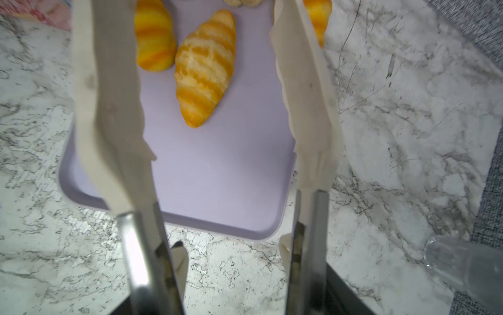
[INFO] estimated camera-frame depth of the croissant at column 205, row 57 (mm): 191
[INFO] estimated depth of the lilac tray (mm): 236
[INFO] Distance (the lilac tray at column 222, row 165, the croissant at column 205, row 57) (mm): 122
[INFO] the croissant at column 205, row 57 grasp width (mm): 66
